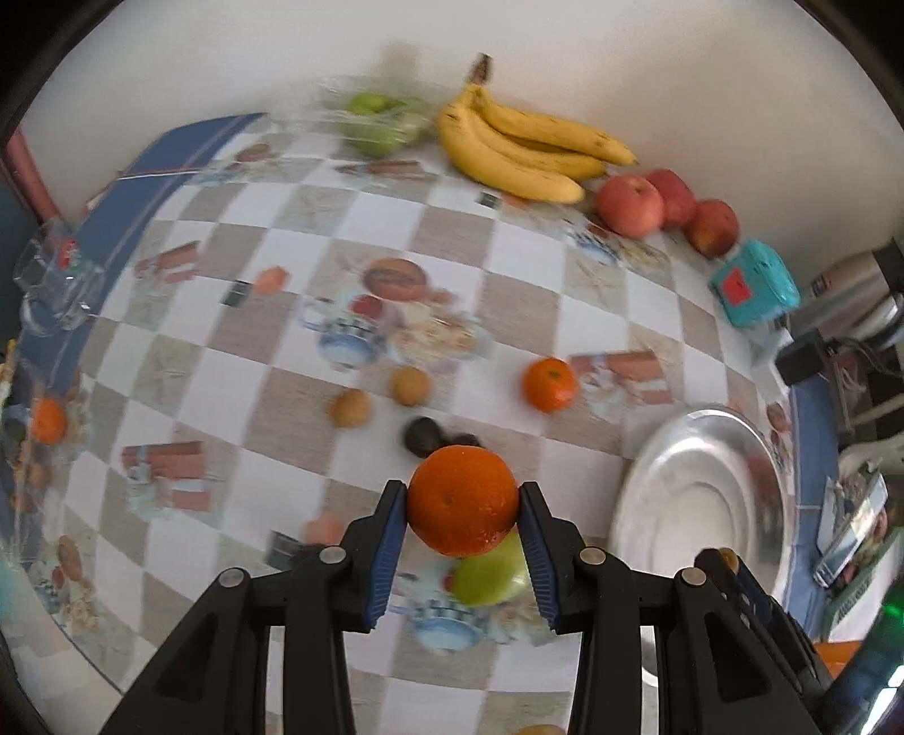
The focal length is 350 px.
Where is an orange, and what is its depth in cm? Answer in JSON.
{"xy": [463, 491], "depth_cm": 10.4}
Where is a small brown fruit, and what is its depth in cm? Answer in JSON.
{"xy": [412, 386], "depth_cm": 21.4}
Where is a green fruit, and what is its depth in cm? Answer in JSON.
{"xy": [491, 578], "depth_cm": 17.1}
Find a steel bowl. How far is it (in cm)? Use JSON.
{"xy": [704, 483], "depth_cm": 24.2}
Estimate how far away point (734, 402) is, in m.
0.274
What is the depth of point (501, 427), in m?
0.233
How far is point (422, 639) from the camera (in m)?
0.181
